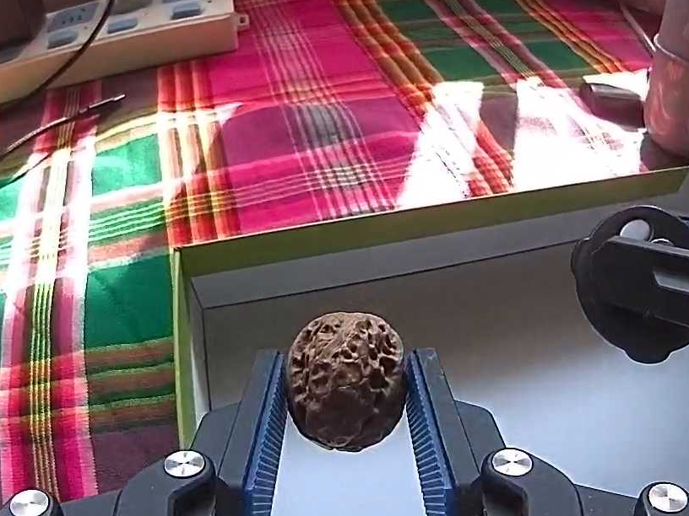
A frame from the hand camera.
How broad is the brown wrinkled walnut at pixel (347,390) in m?
Roughly 0.024m
